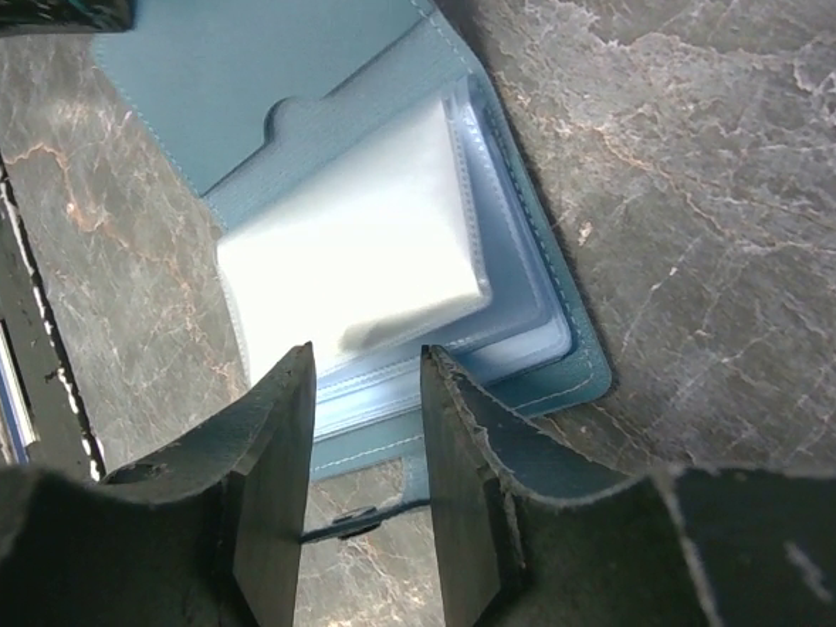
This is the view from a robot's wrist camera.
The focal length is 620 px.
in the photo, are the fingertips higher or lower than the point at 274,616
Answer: higher
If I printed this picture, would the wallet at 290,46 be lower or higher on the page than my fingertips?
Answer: higher
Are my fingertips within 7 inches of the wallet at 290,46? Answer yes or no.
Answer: yes
